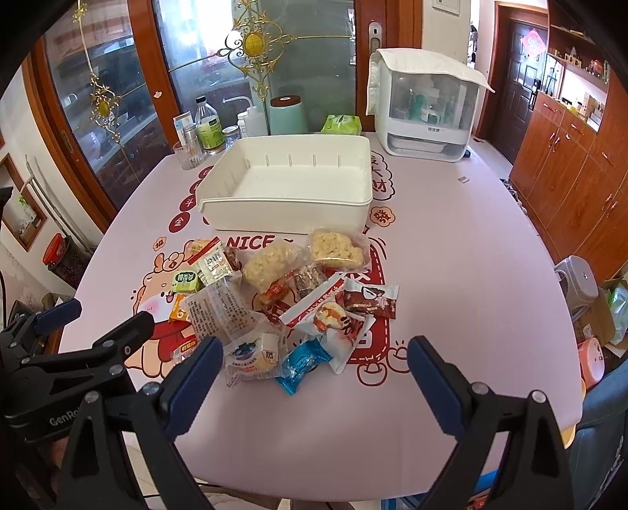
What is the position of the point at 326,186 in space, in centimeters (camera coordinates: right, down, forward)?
(2.5, -18.1, 49.8)

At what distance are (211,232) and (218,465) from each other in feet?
1.35

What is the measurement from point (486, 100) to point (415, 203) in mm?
3049

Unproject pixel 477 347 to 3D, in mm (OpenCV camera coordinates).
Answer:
(243, 115, 285)

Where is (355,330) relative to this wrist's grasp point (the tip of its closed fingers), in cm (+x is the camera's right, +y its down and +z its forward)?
(4.8, 3.5, 14.7)

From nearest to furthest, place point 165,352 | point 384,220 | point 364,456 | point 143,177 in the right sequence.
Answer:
1. point 364,456
2. point 165,352
3. point 384,220
4. point 143,177

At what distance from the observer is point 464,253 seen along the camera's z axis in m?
0.38

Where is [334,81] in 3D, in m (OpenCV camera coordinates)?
(0.060, -0.580, 0.570)

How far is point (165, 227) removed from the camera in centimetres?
47.3

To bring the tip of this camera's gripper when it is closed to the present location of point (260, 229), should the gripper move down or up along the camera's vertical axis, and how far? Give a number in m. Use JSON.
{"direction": "up", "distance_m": 0.110}

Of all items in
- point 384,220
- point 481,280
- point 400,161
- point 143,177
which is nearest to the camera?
point 481,280

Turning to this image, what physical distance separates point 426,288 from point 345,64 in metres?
0.67

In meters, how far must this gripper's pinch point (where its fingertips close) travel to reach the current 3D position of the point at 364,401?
0.20

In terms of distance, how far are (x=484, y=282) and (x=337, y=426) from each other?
0.33 meters

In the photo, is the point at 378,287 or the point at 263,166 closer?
the point at 378,287

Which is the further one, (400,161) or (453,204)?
(400,161)

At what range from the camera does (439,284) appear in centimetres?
35.0

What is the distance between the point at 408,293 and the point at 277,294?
0.641 feet

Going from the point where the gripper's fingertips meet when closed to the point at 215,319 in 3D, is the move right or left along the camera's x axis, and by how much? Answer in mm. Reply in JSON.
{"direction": "left", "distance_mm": 120}

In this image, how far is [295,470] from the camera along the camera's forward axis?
0.22 m

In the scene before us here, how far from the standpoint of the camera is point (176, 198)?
1.758ft

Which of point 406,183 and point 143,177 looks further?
point 143,177

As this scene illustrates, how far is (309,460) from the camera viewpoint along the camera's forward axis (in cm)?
22.4

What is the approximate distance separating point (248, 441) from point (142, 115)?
7.116ft

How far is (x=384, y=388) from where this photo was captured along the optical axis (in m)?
0.27

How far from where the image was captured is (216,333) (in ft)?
0.85

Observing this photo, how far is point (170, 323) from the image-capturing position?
1.107ft
